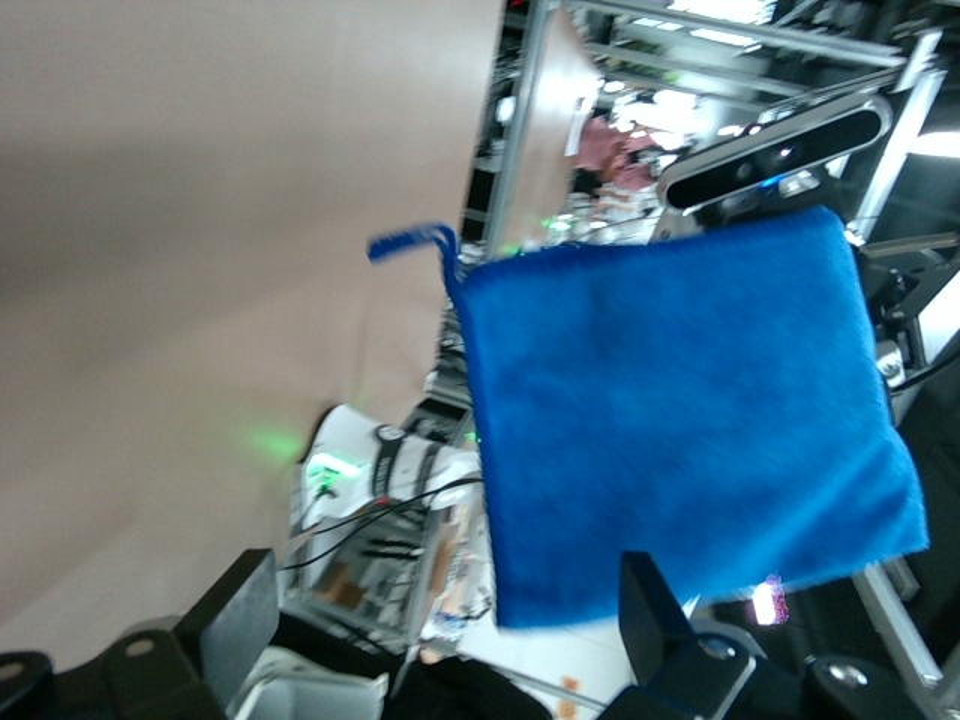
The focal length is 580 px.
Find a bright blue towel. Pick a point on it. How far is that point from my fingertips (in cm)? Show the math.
Where the fingertips would meet: pixel (448, 586), depth ≈ 16.4 cm
Bright blue towel: pixel (681, 398), depth ≈ 23.9 cm
Forward = object depth − fingertip depth = 23.9 − 16.4 = 7.5 cm
Right of the fingertips ≈ 9.2 cm
Down from the fingertips ≈ -4.9 cm
Straight-line distance = √(forward² + right² + down²) = √(7.5² + 9.2² + (-4.9)²) = 12.8 cm
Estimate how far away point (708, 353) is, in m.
0.244
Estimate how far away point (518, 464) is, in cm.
23.3
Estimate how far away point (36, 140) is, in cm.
39.0
